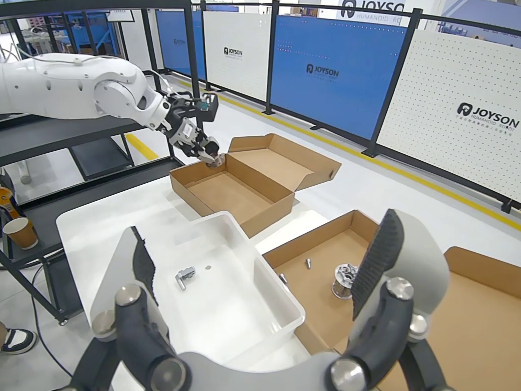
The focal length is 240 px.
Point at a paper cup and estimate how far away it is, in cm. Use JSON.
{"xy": [22, 232], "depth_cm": 72.5}
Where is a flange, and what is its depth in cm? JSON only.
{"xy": [214, 158], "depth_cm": 63.6}
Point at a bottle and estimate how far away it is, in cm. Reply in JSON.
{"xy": [1, 198], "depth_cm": 71.9}
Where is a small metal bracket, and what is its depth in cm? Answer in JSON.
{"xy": [186, 277], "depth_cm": 49.9}
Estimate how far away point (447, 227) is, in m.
1.447
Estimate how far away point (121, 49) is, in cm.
305.8
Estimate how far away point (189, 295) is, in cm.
46.9
